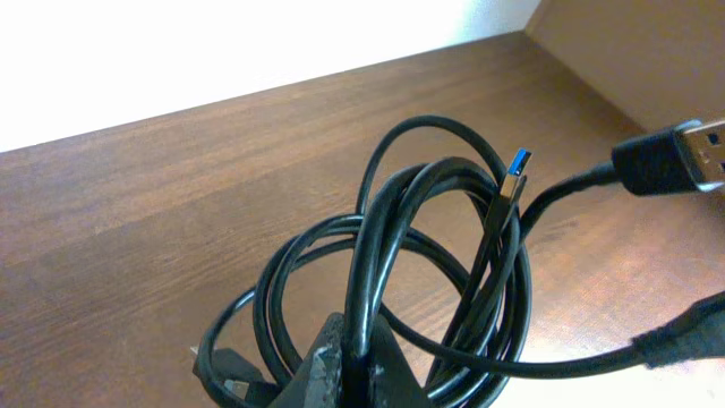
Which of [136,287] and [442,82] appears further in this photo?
[442,82]

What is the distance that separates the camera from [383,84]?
64.0 centimetres

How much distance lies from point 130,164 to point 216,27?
7.73 inches

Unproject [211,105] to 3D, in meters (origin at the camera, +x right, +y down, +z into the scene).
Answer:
(-0.217, -0.140, 0.522)

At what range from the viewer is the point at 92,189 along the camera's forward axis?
1.350 ft

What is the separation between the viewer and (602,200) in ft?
1.978

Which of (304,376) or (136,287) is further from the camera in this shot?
(136,287)

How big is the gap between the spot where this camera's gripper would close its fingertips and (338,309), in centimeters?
31.6

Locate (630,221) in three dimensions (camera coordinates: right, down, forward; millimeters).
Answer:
(432, 27, 589)

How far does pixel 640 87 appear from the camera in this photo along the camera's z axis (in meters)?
0.745

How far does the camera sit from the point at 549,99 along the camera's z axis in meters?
0.740

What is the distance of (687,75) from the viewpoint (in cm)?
67.9

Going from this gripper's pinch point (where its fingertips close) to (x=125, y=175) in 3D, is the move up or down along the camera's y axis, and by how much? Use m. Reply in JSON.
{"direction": "up", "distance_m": 0.068}

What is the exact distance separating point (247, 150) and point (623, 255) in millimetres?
566

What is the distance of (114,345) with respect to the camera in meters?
0.334

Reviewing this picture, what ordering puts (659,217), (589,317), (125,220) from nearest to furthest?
1. (125,220)
2. (589,317)
3. (659,217)

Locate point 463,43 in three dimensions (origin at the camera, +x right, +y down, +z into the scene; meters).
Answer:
(0.215, -0.345, 0.785)

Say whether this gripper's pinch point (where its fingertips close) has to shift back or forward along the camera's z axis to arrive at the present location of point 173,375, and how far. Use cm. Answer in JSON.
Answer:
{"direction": "forward", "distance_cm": 23.6}

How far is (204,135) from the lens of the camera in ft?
1.605

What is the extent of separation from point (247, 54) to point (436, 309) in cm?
41.4

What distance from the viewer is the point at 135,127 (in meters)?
0.471

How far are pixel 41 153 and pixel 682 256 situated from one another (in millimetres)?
898

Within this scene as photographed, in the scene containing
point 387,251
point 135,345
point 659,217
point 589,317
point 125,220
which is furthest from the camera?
point 659,217

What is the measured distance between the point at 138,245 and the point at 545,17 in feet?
3.074

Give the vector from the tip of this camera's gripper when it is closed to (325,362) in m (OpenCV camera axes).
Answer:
(-0.006, -0.005, -0.027)

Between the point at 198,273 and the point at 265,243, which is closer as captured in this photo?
the point at 198,273

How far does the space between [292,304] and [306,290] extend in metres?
0.021
